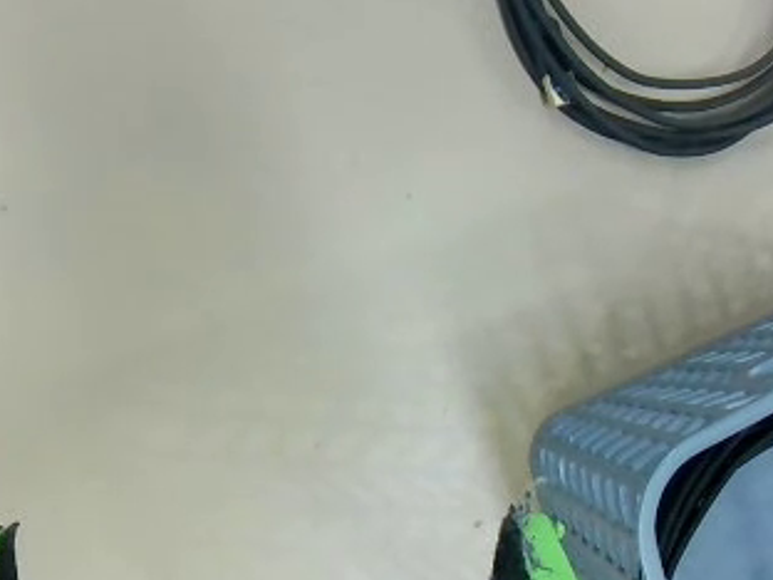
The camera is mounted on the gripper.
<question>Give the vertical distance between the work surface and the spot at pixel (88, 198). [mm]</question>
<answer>0</answer>
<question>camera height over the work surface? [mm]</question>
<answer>334</answer>
